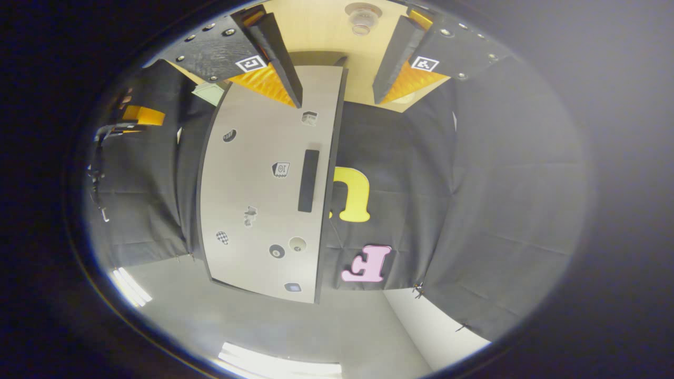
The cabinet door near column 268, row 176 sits 37 centimeters from the camera.
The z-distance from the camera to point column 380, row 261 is 96 centimeters.
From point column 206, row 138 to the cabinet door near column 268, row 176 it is 24 centimeters.
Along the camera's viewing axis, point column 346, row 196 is 88 centimeters out.
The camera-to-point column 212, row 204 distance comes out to 36 centimeters.
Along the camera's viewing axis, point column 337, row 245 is 93 centimeters out.
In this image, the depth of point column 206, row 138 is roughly 34 centimeters.
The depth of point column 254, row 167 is 37 centimeters.
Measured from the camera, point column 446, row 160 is 88 centimeters away.
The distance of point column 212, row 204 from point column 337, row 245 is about 74 centimeters.
